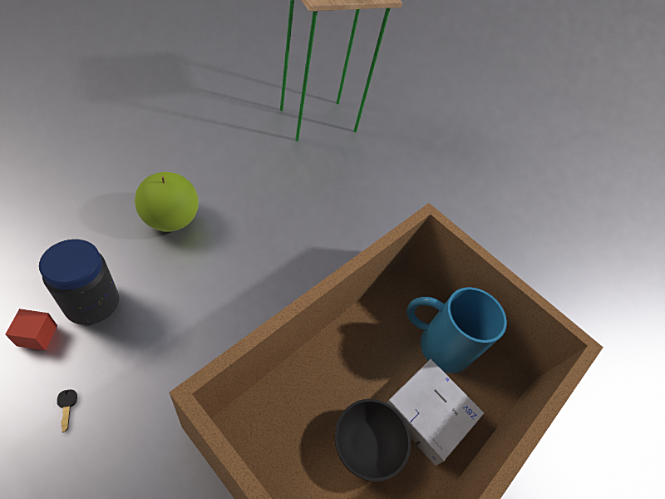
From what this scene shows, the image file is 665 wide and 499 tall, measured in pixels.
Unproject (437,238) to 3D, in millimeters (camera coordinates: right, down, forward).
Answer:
(137, -15, 592)

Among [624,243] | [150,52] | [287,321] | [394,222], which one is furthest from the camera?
[150,52]

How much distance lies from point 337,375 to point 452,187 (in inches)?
16.09

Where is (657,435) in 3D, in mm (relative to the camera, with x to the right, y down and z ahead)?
(422, 241, 587)

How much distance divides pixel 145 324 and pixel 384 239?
0.309 m

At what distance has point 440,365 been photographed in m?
0.575

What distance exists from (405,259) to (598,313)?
31.0cm

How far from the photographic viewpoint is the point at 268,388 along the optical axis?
53.2cm

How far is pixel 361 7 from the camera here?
2.046 ft

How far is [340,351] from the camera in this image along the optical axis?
0.575 m

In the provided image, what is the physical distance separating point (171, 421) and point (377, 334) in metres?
0.268

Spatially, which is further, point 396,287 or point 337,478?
point 396,287

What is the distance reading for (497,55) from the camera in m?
1.090

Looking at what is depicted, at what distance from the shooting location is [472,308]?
57.7 cm

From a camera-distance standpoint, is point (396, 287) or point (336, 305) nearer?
point (336, 305)

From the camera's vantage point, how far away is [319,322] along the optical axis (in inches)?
21.73

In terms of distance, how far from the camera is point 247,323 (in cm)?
57.9
